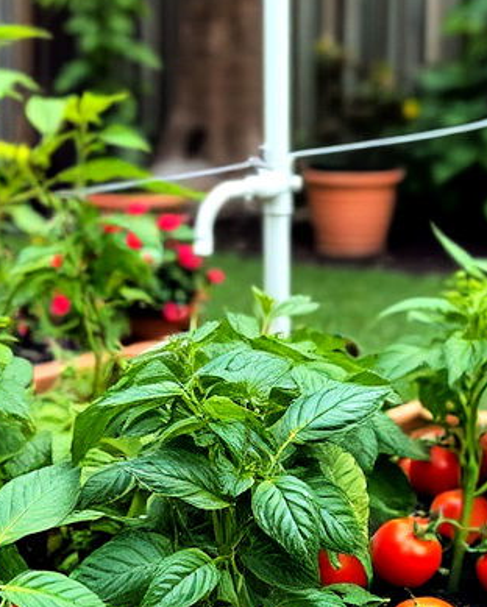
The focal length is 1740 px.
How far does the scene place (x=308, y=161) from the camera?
299 inches

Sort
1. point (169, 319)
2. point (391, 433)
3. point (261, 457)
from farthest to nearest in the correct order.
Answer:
point (169, 319) > point (391, 433) > point (261, 457)

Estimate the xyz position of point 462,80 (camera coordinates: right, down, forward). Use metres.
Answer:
(0.95, -0.96, 7.70)

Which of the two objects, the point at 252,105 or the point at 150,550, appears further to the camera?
the point at 252,105

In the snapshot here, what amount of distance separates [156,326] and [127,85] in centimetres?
435

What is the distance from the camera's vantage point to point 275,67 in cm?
281

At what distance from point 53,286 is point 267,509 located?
159 centimetres

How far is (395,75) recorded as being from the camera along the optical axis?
8202 millimetres

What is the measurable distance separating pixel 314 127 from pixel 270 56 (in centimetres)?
549

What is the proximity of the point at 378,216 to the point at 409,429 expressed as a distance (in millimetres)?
4116

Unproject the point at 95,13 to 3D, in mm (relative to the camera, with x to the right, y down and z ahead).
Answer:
(-664, -1301, 7909)

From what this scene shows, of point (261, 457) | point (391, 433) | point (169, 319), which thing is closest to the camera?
point (261, 457)

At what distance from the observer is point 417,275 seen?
21.6 ft

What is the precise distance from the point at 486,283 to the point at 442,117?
514 centimetres

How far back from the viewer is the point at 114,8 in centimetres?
789

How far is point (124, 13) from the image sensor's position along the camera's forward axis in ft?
27.0

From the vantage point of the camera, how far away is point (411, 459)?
2.66 meters

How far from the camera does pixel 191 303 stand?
4297 mm

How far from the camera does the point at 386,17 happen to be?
8.15m

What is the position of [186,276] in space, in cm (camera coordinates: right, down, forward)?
(-14, -7, 431)

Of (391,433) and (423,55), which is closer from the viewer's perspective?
(391,433)

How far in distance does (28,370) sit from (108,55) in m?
5.83

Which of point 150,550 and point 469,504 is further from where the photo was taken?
point 469,504
